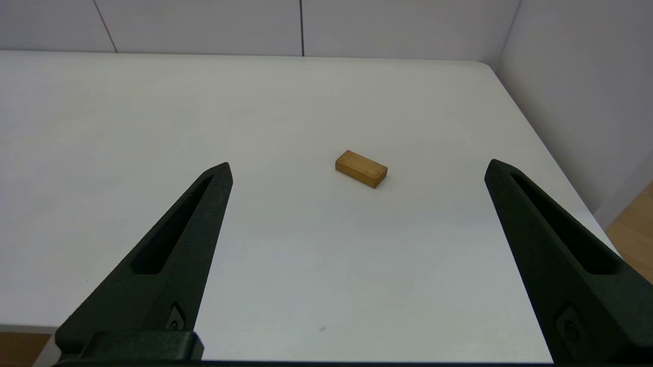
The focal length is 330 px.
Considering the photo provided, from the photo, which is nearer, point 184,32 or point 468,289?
point 468,289

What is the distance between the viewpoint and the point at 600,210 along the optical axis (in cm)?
39.0

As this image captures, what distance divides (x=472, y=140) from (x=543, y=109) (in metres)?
0.15

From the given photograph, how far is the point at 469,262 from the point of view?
1.056 ft

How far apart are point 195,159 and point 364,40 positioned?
407 mm

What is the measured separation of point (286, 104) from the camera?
1.771ft

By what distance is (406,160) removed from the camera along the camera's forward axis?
436 millimetres

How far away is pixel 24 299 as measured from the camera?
29.3 centimetres

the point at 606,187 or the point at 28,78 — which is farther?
the point at 28,78

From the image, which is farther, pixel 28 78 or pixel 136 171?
pixel 28 78

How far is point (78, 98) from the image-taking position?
0.55 metres

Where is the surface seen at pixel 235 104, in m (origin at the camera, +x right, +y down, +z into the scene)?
(-0.150, -0.133, 0.539)

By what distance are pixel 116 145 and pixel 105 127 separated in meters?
0.06

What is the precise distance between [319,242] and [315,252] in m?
0.01

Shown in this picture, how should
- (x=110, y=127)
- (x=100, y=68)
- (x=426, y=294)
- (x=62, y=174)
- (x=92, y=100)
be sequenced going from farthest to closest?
(x=100, y=68) > (x=92, y=100) > (x=110, y=127) > (x=62, y=174) > (x=426, y=294)

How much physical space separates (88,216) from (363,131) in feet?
1.18

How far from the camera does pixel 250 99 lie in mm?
550

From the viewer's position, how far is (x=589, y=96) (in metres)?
0.42

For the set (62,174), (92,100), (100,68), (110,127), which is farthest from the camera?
(100,68)

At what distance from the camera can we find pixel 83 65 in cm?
64.9

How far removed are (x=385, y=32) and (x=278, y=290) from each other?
1.754 ft

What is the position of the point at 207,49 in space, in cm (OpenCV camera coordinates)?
(-24.3, -27.8, 66.7)

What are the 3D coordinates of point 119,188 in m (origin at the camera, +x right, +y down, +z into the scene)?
(-0.252, 0.004, 0.396)
